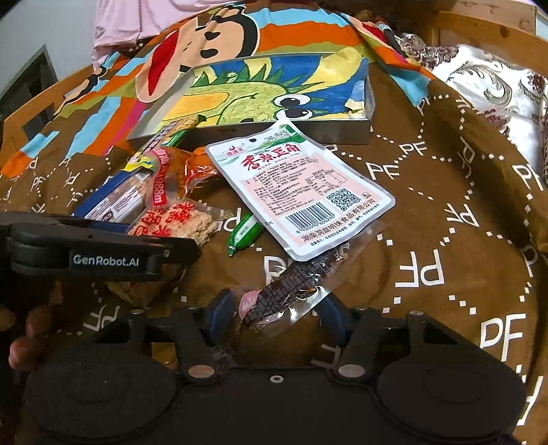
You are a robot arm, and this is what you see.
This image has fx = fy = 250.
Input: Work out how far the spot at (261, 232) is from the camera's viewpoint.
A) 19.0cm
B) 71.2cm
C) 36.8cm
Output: A
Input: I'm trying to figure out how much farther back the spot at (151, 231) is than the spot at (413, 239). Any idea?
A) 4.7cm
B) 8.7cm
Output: A
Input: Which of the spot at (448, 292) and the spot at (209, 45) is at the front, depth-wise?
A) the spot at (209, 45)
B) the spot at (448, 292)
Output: B
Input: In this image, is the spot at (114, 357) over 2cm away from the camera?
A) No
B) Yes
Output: B
